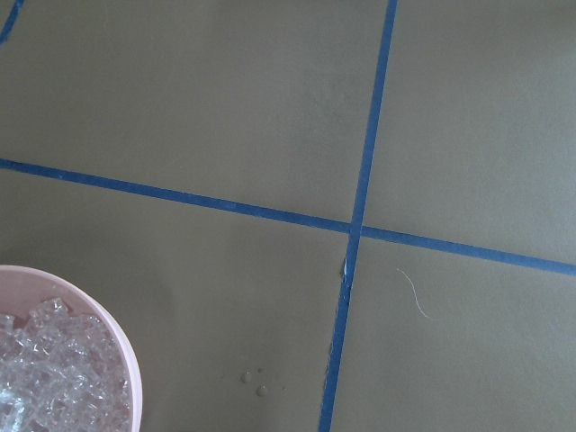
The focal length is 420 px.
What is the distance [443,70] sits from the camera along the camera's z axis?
435 mm

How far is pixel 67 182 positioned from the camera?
40.3cm

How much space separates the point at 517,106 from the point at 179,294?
1.258 ft

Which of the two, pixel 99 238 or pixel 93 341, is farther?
pixel 99 238

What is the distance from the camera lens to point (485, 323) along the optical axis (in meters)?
0.37

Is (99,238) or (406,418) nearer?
(406,418)

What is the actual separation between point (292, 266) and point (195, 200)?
112mm

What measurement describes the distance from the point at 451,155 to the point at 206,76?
261 mm

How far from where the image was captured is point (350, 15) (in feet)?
1.48

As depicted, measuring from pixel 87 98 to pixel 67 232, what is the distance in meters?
0.14

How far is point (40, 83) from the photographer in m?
0.43

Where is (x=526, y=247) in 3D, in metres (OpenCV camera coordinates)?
(0.223, 0.031, 0.389)

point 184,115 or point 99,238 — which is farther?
point 184,115

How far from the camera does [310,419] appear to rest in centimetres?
35.2

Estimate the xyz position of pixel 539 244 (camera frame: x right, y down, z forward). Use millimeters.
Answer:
(235, 28, 390)

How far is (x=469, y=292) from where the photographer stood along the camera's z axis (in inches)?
14.93

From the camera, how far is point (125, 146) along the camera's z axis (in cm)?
41.2
